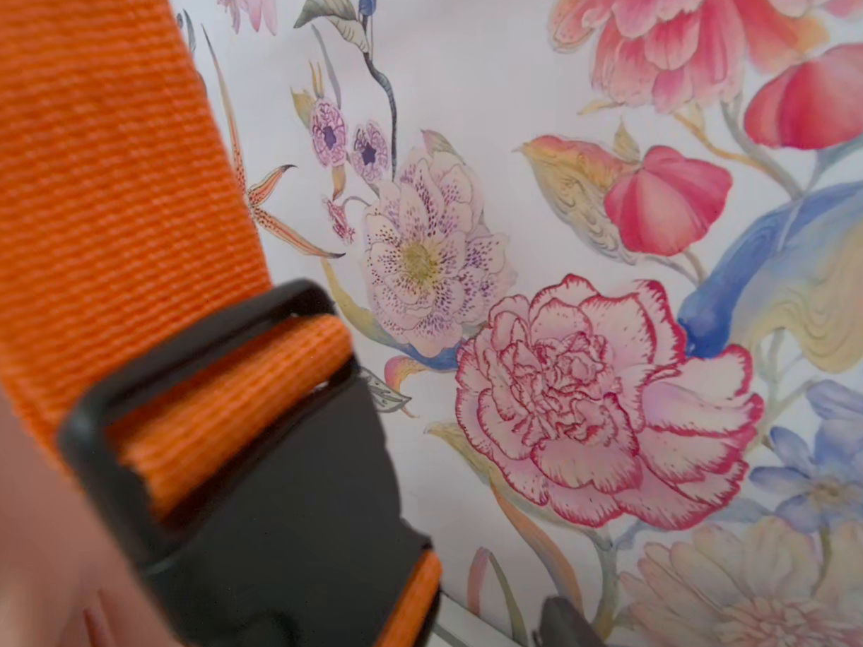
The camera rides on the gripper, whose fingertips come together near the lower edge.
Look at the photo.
[request] how much distance between gripper fingers and the orange strap near x=1, y=73
[reply] 10.1cm
